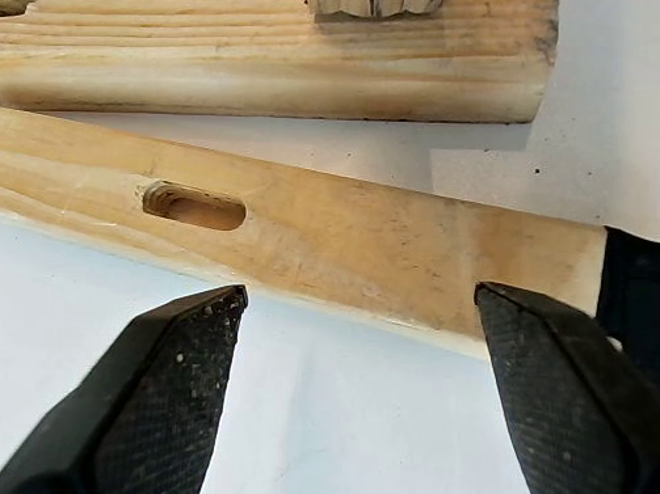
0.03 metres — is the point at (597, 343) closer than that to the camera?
no
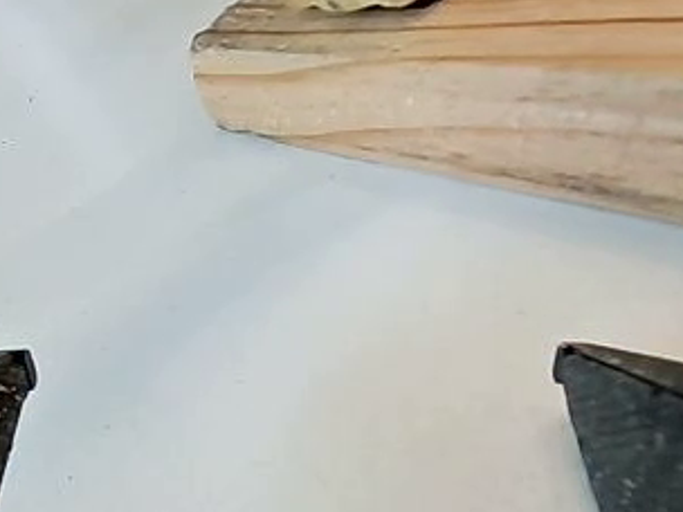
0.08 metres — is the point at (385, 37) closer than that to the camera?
no
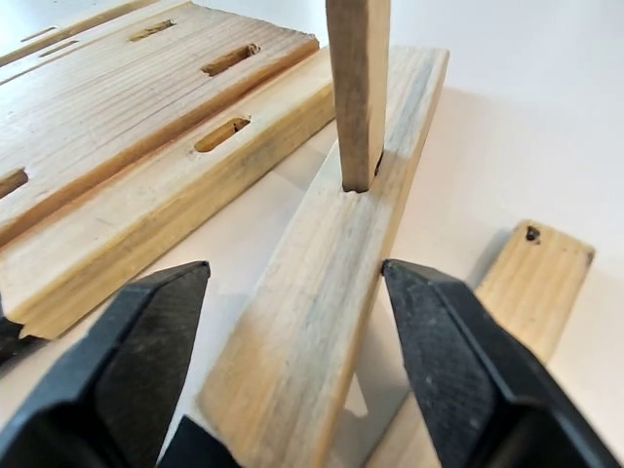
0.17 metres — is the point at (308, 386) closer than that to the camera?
yes
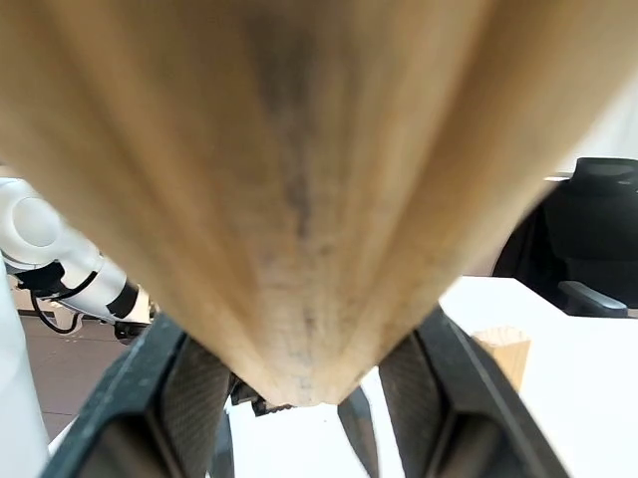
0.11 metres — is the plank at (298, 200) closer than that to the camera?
yes
